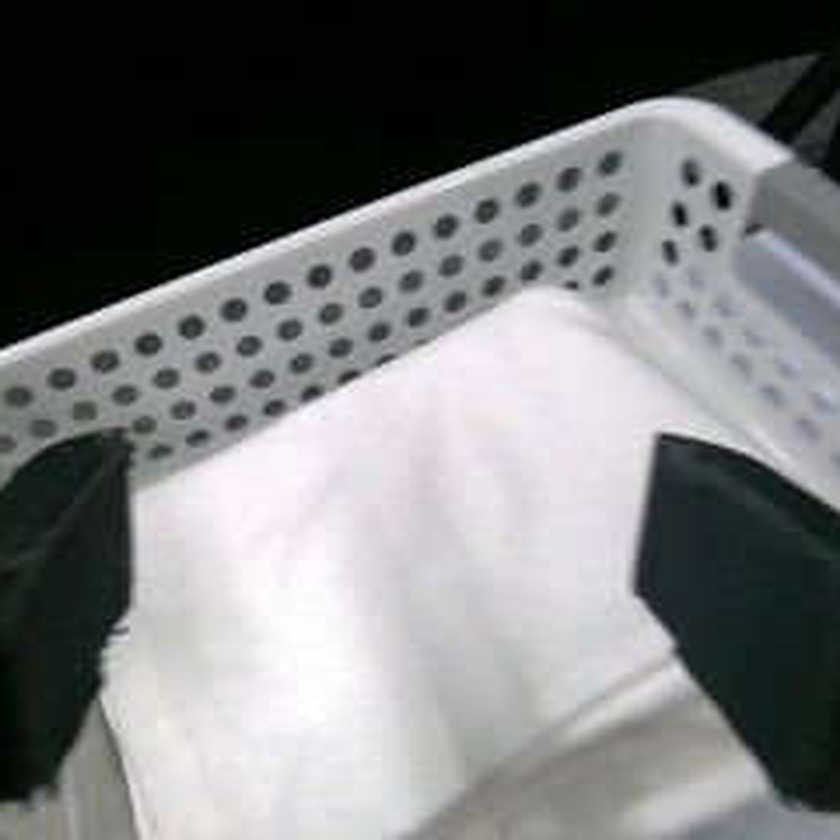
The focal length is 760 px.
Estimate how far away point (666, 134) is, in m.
0.233
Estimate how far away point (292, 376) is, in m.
0.261
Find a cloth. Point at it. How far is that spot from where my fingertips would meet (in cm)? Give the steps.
Where the fingertips would meet: at (370, 464), depth ≈ 11.2 cm
Cloth: at (411, 509), depth ≈ 20.8 cm
Ahead = object depth - fingertip depth = 20.8 - 11.2 = 9.6 cm
Right of the fingertips ≈ 1.9 cm
Down from the fingertips ≈ 1.8 cm
Straight-line distance = sqrt(ahead^2 + right^2 + down^2) = sqrt(9.6^2 + 1.9^2 + 1.8^2) = 10.0 cm
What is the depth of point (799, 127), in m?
1.099
